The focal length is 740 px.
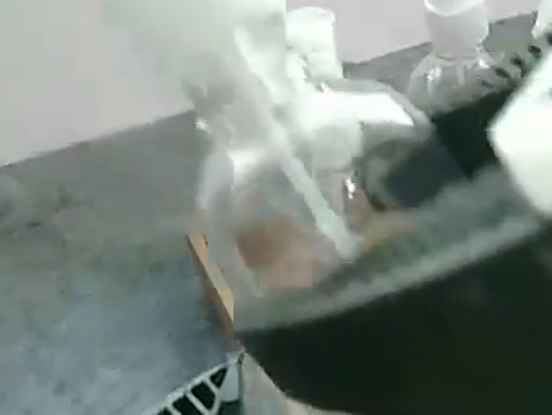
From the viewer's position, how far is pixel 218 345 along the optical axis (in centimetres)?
31.7

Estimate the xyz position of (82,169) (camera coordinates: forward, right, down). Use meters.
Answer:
(0.443, -0.115, -0.023)

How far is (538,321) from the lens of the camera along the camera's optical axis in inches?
2.69

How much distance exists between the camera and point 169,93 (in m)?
0.485

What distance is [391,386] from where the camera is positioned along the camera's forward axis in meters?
0.084

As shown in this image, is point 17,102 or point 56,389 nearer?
point 56,389

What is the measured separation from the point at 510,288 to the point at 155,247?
1.039ft

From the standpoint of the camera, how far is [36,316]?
0.347 m

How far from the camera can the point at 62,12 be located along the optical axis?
0.440 metres

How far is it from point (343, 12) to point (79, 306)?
0.859ft

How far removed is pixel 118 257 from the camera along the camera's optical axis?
1.223ft

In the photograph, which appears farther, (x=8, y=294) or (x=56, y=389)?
(x=8, y=294)

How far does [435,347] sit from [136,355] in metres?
0.259

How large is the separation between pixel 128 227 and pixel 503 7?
1.008 ft

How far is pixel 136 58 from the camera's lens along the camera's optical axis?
0.467 m

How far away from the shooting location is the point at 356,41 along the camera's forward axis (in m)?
0.503

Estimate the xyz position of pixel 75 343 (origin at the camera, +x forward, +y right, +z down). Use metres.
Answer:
(0.329, -0.090, 0.061)

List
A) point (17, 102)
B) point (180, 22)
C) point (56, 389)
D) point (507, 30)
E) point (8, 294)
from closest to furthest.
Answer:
1. point (180, 22)
2. point (56, 389)
3. point (8, 294)
4. point (17, 102)
5. point (507, 30)

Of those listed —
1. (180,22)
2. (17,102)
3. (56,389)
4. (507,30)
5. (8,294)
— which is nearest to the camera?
(180,22)

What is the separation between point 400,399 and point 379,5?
0.442 metres

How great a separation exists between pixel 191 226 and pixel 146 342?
0.080 meters

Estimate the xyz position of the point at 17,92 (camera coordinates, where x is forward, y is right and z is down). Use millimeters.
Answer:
(458, -157, -69)
